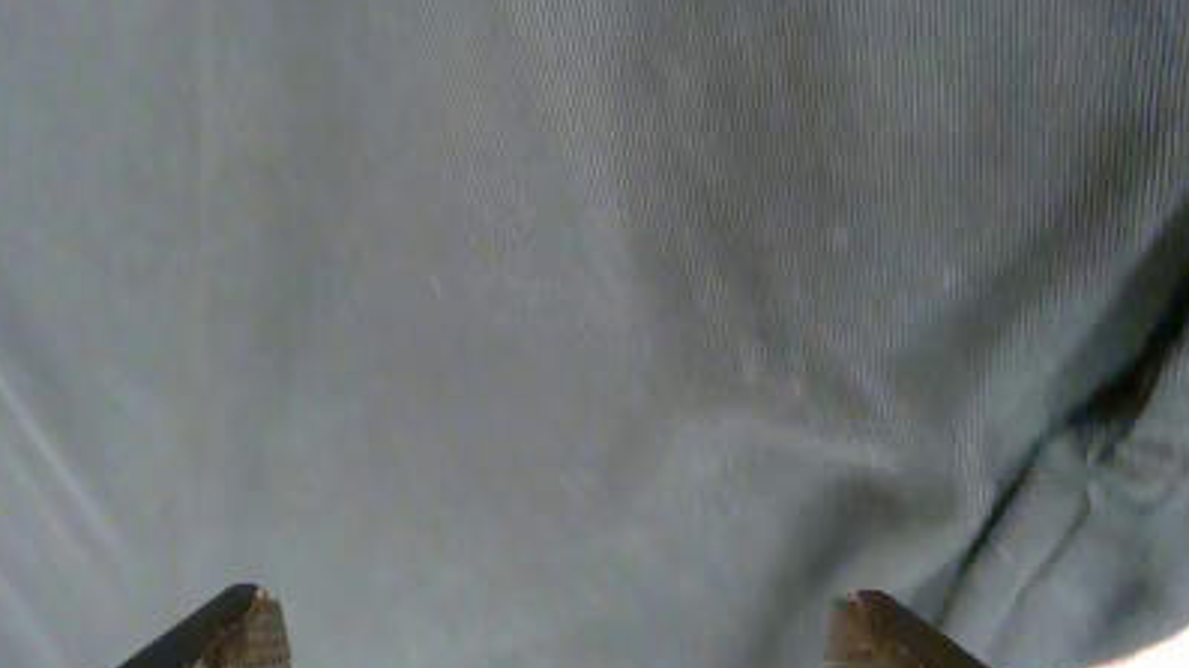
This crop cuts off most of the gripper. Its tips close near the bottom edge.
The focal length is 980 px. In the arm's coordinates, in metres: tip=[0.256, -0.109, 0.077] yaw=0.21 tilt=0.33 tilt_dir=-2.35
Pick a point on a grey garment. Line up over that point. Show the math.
Grey garment: at (564, 202)
Going straight down, the gripper lands at: (695, 210)
Gap right in the image ≈ -0.023 m
Gap up in the image ≈ -0.002 m
Image right, in the arm's axes = (cos(yaw), sin(yaw)) = (cos(0.21), sin(0.21)) = (0.978, 0.208)
Image up, in the arm's axes = (-sin(yaw), cos(yaw)) = (-0.208, 0.978)
Move = gap right × image right + gap up × image up = -0.023 × (0.978, 0.208) + (-0.002) × (-0.208, 0.978) = (-0.022, -0.007) m
Goal = tip + move = (0.256, -0.109) + (-0.022, -0.007) = (0.234, -0.116) m
Distance to move = √((-0.022)² + (-0.007)²) = 0.023 m
Lined up already (within 0.02 m)? 0.023 ≥ 0.02, so no
